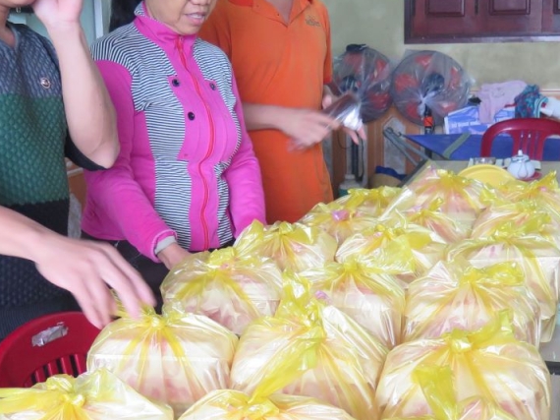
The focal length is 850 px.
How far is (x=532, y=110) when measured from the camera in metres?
5.73

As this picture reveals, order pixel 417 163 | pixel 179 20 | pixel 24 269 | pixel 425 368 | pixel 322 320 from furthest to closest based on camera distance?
1. pixel 417 163
2. pixel 179 20
3. pixel 24 269
4. pixel 322 320
5. pixel 425 368

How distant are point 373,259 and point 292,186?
36.4 inches

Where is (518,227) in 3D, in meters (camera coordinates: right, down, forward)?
(0.45, 0.03, 1.61)

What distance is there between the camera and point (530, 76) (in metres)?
6.03

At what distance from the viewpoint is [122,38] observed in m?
1.84

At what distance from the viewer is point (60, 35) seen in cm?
136

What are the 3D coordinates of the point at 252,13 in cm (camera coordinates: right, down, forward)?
(-7, -53, 229)

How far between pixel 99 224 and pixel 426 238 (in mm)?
740

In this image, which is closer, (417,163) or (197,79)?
(197,79)

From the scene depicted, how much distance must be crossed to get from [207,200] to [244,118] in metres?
0.32

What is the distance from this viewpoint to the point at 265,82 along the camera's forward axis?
2335mm

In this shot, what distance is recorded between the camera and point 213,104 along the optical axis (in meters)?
1.86

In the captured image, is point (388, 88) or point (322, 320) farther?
point (388, 88)

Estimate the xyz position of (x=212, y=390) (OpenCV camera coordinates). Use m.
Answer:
(-0.08, 0.21, 0.98)

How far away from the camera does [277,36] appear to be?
2325 mm

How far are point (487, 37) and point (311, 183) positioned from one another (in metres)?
4.04

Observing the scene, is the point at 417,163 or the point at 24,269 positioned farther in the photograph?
the point at 417,163

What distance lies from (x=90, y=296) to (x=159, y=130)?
37.2 inches

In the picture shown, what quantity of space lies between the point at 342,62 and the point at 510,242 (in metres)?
4.88

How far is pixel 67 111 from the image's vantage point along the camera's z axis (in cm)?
144

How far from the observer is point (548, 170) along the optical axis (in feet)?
9.95

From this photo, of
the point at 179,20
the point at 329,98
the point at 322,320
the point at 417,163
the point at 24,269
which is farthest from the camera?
the point at 417,163
